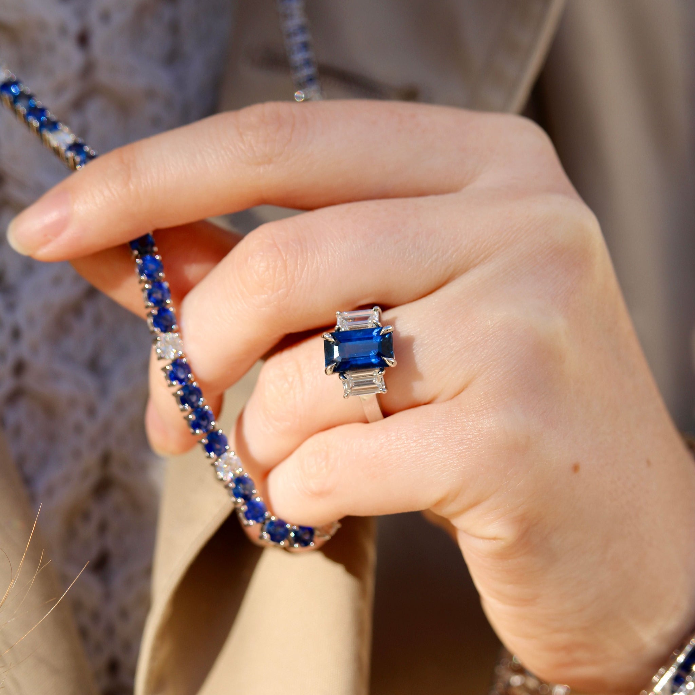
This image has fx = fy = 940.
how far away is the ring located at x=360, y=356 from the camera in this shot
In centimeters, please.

Approximately 16.0 centimeters.

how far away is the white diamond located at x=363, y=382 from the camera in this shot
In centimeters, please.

Approximately 16.3 centimeters.

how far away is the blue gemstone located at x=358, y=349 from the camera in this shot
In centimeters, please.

Approximately 16.1 centimeters.

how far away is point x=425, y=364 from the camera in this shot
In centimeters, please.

Approximately 16.7 centimeters.

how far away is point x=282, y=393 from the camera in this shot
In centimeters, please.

Approximately 17.3 centimeters.

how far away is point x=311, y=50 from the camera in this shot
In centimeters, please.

Approximately 23.5 centimeters.

